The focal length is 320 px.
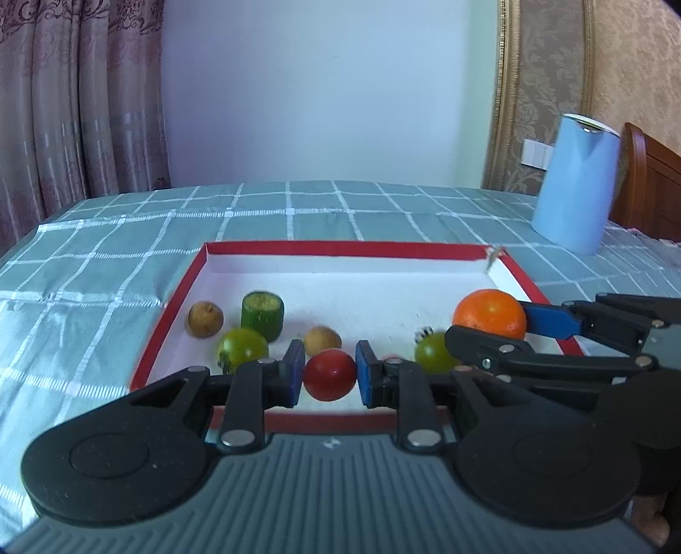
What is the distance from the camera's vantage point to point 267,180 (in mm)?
1132

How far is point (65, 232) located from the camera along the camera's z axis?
380 mm

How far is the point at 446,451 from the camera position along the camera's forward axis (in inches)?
2.21

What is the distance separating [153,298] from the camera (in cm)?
26.6

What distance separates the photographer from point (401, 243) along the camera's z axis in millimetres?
315

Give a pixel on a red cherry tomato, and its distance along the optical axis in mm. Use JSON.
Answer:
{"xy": [328, 375], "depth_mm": 132}

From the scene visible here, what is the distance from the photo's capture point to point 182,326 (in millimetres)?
229

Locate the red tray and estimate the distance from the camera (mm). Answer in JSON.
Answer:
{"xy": [340, 248], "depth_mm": 311}

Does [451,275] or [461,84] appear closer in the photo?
[451,275]

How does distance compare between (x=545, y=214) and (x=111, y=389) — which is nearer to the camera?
(x=111, y=389)

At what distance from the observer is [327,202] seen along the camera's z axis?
50.2 cm

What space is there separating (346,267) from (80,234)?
0.408 meters

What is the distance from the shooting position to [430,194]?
1.923 ft

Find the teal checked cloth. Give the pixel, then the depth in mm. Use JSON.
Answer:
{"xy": [85, 264], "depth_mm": 304}

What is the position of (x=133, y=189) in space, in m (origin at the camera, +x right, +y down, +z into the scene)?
(-0.746, -0.301, 0.993)

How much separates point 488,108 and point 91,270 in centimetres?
108.8

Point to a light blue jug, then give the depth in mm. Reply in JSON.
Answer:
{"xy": [574, 183], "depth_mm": 396}

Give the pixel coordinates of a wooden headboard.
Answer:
(651, 183)

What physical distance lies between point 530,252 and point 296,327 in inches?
14.15

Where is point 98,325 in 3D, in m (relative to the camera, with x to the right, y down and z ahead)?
(-0.209, 0.050, 0.225)

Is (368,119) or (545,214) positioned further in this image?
(368,119)

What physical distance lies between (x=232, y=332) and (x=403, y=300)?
158mm
